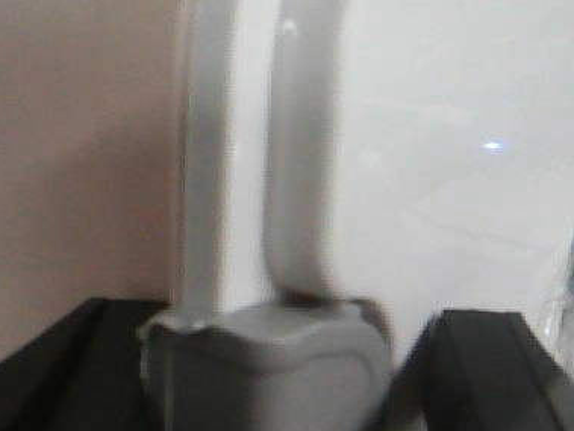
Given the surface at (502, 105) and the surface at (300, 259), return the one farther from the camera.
surface at (502, 105)

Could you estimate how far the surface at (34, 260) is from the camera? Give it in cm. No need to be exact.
13

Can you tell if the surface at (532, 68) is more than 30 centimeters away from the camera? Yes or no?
No.

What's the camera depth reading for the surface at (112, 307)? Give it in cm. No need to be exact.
11

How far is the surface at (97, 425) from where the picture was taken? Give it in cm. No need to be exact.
9

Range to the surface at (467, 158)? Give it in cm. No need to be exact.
12

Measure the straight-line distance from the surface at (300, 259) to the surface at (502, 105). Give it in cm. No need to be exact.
5

